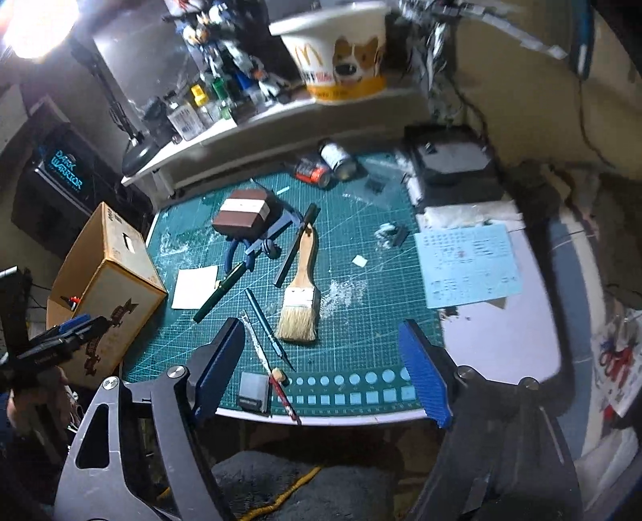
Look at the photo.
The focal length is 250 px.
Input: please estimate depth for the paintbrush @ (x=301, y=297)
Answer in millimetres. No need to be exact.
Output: 323 mm
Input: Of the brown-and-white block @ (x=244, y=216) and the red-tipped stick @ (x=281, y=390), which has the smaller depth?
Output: the red-tipped stick
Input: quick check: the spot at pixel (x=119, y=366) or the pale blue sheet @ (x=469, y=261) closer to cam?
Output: the pale blue sheet @ (x=469, y=261)
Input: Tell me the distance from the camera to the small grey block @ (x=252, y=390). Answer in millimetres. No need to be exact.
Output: 281 mm
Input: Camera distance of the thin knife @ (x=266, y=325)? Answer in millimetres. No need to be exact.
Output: 330 mm
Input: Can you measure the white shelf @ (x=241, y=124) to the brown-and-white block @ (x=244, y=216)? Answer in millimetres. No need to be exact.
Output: 161 mm
